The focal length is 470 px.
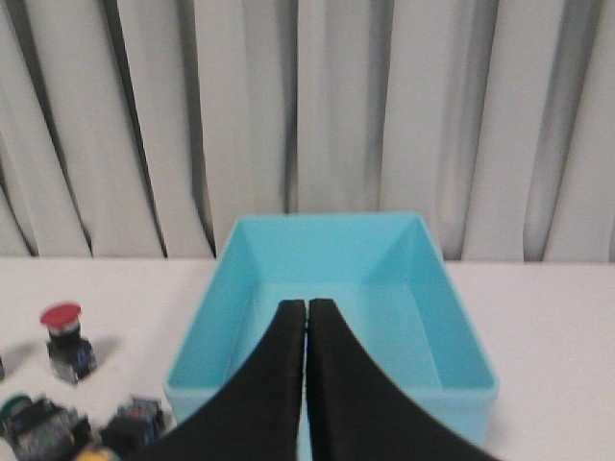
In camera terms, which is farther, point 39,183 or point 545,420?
point 39,183

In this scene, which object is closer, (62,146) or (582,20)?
(582,20)

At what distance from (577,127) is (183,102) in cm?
48.6

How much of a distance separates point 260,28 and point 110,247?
0.399 meters

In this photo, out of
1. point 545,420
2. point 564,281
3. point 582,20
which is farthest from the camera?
point 564,281

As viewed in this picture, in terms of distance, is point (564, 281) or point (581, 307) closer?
point (581, 307)

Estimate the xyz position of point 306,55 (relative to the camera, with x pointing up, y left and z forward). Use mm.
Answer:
(192, -2, 556)

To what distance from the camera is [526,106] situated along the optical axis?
559 millimetres

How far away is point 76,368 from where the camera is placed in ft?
1.565

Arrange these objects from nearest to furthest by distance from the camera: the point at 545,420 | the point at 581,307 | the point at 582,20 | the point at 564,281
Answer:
the point at 545,420, the point at 582,20, the point at 581,307, the point at 564,281

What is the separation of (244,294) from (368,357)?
51.2 cm

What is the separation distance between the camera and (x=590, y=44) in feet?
1.788

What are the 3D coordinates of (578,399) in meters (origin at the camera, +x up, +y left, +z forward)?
(-0.167, -0.254, 0.443)

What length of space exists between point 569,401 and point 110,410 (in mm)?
428

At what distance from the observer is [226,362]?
0.492 metres

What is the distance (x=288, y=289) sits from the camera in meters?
0.624

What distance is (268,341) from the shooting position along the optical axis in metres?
0.090

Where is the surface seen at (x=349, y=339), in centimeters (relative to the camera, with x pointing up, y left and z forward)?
(-2.3, -0.9, 9.2)

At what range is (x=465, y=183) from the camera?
63.6cm

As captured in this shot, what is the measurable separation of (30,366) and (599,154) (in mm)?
690

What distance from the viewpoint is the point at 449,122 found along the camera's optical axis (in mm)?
593

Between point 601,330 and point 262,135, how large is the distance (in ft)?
1.503

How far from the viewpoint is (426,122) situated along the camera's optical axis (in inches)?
22.86
